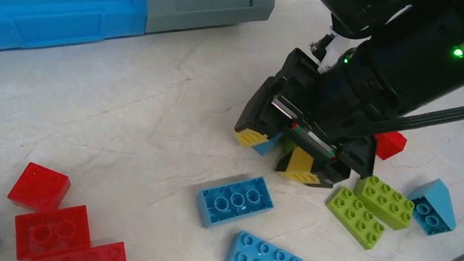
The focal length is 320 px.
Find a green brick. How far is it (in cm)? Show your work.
Pixel: (345, 207)
Endpoints: (335, 195), (377, 240)
Apparent span = √((377 − 335)² + (240 − 195)²) = 62 px
True span ≈ 6.2 cm
Distance = focal length × true span ÷ apparent span = 320 × 6.2 ÷ 62 = 32.0 cm
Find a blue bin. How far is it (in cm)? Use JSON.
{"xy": [21, 20], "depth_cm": 25.8}
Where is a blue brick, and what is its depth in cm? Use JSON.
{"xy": [256, 258], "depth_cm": 27.7}
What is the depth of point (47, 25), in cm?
27.2
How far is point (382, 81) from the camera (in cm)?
19.6
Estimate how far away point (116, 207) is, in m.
0.28
